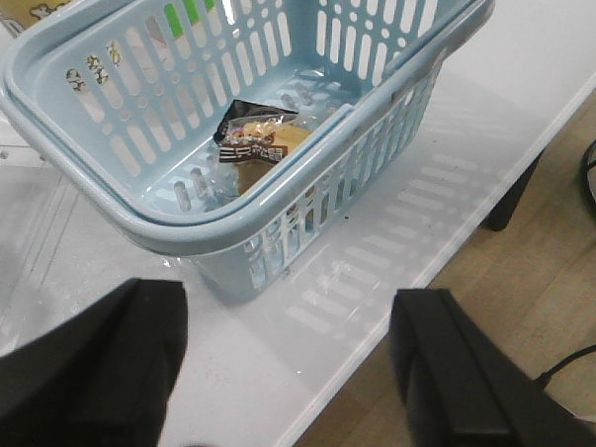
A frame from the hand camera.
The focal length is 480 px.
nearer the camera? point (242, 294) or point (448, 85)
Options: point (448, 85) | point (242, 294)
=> point (242, 294)
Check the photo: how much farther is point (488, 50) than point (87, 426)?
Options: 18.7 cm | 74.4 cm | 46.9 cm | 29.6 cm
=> 46.9 cm
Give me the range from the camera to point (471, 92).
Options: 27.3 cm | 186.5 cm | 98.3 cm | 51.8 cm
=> 51.8 cm
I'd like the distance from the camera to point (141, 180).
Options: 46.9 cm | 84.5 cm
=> 46.9 cm
